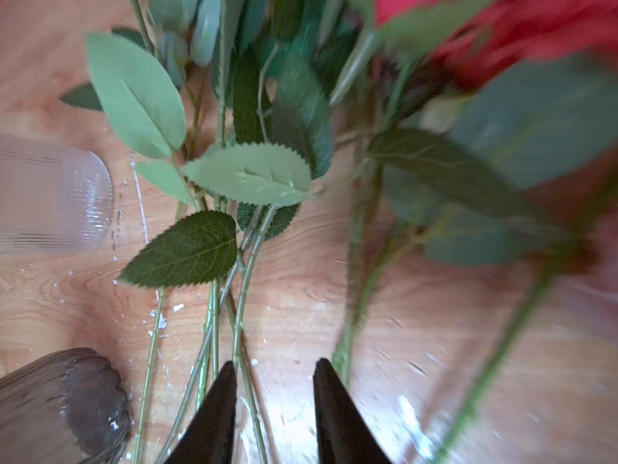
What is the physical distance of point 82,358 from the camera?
18.4 centimetres

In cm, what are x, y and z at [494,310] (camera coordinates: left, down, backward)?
(-8.2, 3.3, -13.0)

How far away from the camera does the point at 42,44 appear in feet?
0.779

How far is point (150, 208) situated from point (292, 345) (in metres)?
0.145

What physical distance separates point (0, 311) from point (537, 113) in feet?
1.546

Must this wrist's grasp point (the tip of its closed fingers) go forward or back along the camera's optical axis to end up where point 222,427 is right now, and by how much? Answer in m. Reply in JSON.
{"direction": "back", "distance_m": 0.028}

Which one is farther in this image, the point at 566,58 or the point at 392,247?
the point at 392,247

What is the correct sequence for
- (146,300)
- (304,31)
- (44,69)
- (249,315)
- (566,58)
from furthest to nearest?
(44,69), (146,300), (249,315), (304,31), (566,58)

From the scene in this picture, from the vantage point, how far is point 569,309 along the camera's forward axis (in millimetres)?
123

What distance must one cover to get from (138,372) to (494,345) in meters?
0.235

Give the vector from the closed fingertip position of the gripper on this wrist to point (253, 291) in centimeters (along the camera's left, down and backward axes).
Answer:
(2.3, -1.2, -6.9)

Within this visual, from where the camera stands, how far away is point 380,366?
14.3 centimetres

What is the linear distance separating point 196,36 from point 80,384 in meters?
0.243

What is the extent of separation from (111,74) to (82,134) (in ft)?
0.479

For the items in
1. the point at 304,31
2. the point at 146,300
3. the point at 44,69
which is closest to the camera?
the point at 304,31

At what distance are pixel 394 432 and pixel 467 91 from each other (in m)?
0.150

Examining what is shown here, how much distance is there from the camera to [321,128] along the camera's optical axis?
10.5 cm

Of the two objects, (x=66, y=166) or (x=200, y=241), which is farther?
(x=66, y=166)

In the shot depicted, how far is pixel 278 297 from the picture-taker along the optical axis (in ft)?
0.523

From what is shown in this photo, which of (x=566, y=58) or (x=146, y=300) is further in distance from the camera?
(x=146, y=300)

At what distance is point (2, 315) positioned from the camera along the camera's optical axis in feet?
0.837

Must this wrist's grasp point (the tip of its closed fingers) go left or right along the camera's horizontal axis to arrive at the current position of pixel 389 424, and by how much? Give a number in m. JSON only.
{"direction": "right", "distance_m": 0.053}

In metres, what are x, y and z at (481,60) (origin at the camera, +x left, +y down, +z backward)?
(-0.056, -0.053, -0.092)

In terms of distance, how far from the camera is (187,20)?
0.174m

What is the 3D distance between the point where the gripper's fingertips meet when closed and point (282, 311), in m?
0.064

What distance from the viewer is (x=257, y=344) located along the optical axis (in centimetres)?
16.3

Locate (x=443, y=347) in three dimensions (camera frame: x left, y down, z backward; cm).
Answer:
(-6.3, 5.2, -13.5)
